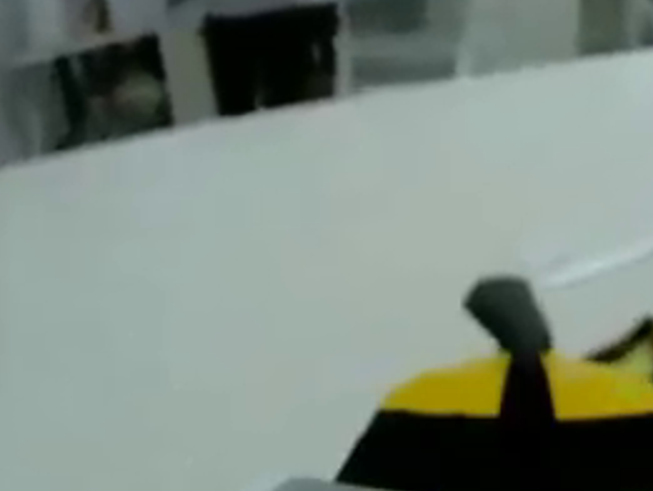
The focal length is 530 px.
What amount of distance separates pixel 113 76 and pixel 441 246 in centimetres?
372.0

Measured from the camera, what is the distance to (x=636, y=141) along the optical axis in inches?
25.88

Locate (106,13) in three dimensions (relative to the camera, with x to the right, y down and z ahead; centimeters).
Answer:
(-105.6, -91.3, 208.4)

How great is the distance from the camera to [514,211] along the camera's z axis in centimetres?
58.3

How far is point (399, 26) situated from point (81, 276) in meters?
1.471

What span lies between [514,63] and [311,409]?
2.238 meters

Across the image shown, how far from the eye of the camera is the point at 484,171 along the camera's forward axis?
669mm

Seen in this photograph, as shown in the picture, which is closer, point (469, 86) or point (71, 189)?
point (71, 189)

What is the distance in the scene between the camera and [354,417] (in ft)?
1.337

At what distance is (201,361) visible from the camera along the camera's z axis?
0.484 m

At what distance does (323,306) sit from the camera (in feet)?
1.704

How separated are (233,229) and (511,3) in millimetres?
1996

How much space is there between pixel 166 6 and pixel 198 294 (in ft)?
6.253

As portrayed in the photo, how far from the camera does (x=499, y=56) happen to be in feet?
7.245

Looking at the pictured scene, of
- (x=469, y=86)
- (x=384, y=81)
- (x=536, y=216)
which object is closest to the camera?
(x=536, y=216)

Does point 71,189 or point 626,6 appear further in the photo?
point 626,6

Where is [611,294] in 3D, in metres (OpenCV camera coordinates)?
(0.258, 0.053, 0.444)

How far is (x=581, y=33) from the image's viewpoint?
7.780 ft

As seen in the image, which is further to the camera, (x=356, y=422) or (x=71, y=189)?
(x=71, y=189)

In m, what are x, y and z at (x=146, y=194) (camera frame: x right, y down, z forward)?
(-0.276, -0.062, 0.771)

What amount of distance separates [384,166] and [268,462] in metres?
0.457

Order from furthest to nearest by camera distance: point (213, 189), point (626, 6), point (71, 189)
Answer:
point (626, 6)
point (71, 189)
point (213, 189)

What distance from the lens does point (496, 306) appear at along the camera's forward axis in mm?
124
